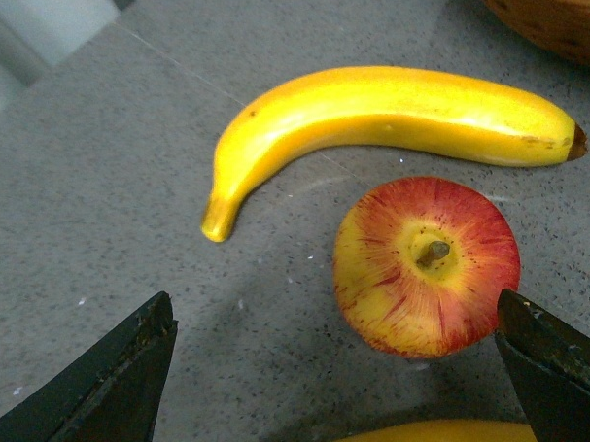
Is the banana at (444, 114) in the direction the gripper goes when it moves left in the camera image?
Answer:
no
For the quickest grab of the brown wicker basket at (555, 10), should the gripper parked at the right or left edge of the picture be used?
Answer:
right
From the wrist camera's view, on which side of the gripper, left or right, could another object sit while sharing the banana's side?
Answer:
right
